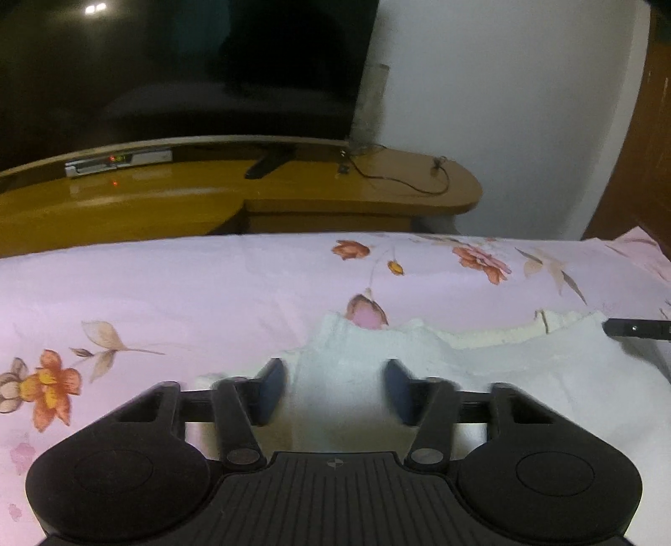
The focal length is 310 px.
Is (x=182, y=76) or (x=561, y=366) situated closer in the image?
(x=561, y=366)

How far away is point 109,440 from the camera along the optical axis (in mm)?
54

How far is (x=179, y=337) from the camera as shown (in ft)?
0.54

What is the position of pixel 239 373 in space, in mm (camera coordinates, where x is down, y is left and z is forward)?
(42, 52, 156)

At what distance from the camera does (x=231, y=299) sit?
195mm

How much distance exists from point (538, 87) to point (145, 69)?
1.32 metres

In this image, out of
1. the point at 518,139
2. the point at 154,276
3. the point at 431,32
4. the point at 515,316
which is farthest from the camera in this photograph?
the point at 518,139

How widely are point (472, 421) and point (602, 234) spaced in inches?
80.84

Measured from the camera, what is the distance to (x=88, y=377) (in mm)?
126

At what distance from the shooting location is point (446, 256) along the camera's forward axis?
294 millimetres

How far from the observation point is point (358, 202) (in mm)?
564

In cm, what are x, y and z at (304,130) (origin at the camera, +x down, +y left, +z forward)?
(-34.4, 7.3, 60.6)

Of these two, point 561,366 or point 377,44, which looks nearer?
point 561,366

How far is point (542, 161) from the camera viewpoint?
1119 millimetres

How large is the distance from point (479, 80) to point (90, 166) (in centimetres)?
117.5

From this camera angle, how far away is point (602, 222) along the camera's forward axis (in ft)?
4.45

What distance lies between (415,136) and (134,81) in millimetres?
843
